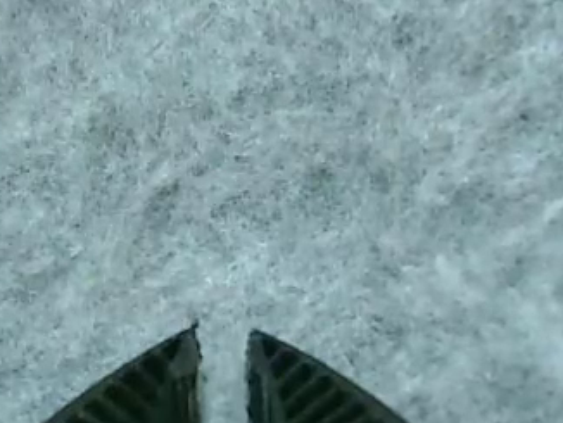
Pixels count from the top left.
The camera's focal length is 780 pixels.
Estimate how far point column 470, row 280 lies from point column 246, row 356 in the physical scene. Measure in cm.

4.0

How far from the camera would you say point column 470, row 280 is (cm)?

12.8

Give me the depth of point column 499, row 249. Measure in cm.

12.8

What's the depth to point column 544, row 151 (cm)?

12.7

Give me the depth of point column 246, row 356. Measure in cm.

13.4

